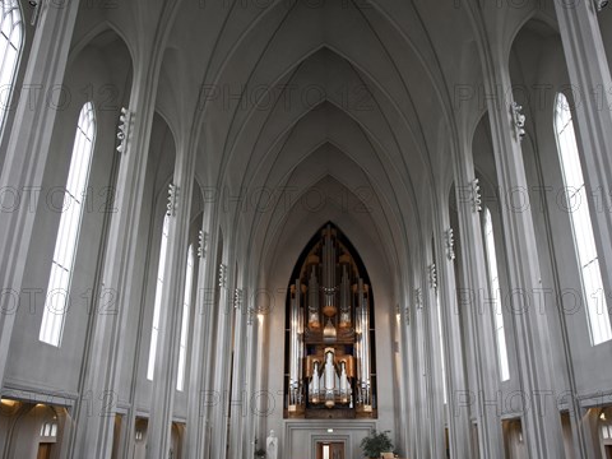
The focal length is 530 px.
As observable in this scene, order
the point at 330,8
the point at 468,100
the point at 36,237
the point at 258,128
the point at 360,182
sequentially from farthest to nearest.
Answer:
the point at 360,182 > the point at 258,128 > the point at 330,8 > the point at 468,100 > the point at 36,237

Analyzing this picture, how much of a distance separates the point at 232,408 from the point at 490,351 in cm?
1358

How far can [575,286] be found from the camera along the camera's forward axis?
506 inches

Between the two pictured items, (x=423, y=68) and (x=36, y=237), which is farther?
(x=423, y=68)

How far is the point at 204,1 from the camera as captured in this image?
14836mm

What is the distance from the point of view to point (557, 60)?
521 inches

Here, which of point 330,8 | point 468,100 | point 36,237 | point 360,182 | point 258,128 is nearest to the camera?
point 36,237

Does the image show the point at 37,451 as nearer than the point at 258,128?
Yes

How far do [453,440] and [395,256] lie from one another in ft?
43.0

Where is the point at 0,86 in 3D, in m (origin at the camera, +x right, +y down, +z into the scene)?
(-5.89, -2.77, 10.51)

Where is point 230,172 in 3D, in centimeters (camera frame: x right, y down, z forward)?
(-302, -226, 2137)

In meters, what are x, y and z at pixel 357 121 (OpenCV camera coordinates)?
(2.18, -4.53, 22.35)

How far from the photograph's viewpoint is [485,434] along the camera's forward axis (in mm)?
12386

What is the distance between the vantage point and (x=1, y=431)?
11.9 m

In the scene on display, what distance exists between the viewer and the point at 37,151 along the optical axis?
24.6ft

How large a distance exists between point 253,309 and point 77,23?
56.5ft

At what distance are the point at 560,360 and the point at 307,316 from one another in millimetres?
17586

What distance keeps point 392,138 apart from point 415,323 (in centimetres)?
844

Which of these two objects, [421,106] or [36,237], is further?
[421,106]

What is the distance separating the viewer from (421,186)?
2123cm

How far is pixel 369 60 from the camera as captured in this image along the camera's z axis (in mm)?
18924

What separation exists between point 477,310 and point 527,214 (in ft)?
12.7

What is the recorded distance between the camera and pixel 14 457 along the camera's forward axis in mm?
12122
